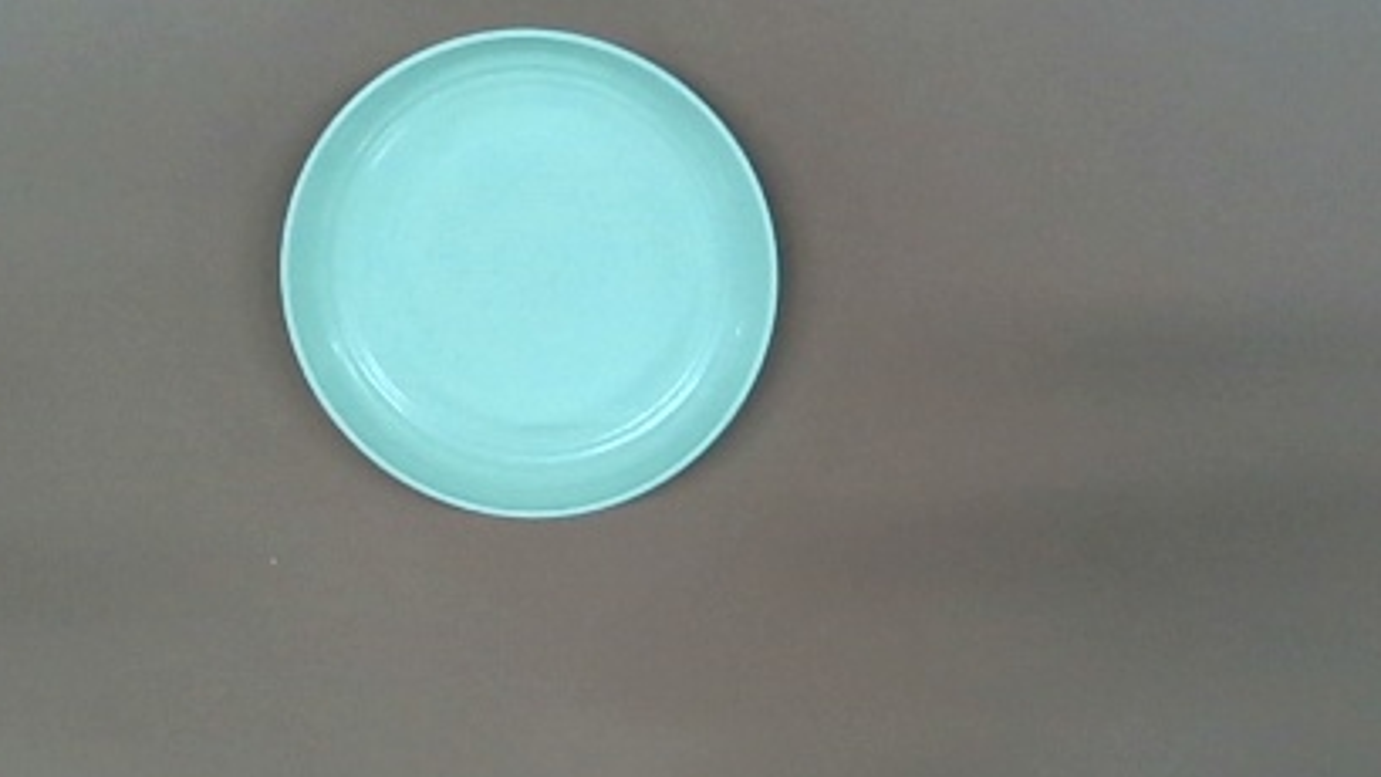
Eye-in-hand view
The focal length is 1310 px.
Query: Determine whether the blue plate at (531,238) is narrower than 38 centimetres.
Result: yes
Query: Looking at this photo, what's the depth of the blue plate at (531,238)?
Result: 53.8 centimetres
